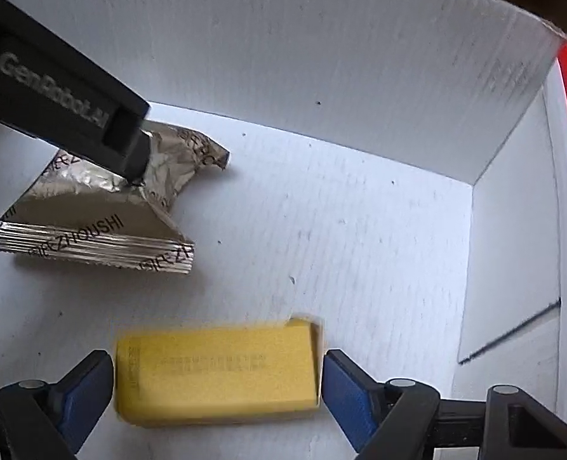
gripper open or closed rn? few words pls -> Open, fingers apart
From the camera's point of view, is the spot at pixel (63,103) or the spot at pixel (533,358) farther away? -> the spot at pixel (533,358)
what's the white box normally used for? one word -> Storage
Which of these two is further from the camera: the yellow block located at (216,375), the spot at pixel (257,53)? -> the spot at pixel (257,53)
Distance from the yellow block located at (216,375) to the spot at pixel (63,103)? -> ~103 mm
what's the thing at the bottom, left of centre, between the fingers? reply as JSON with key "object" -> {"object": "yellow block"}
